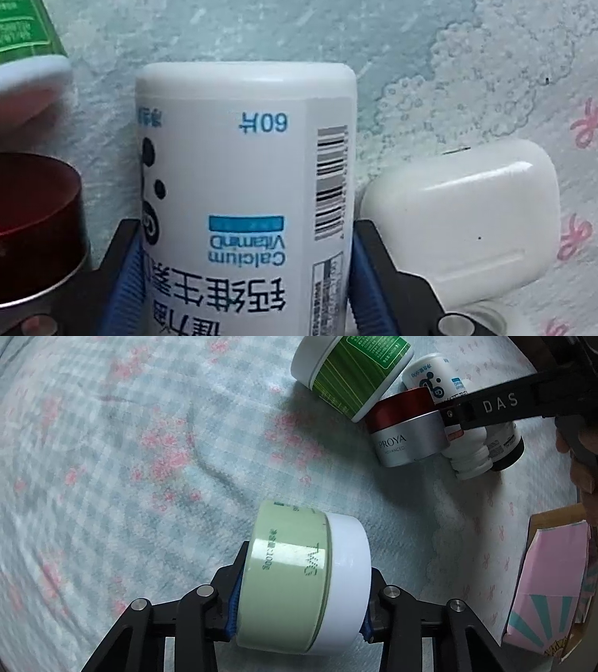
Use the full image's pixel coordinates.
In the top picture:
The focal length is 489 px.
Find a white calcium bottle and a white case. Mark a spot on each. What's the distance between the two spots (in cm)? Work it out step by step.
White calcium bottle: at (246, 249), depth ≈ 8.5 cm
White case: at (468, 211), depth ≈ 11.0 cm
Offset in the image plane ≈ 5.5 cm
Depth offset = 11.0 - 8.5 = 2.5 cm
Distance = √(offset in the image plane² + depth offset²) = √(5.5² + 2.5²) = 6.0 cm
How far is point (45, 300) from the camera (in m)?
0.089
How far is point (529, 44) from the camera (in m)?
0.122
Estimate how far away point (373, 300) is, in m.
0.087
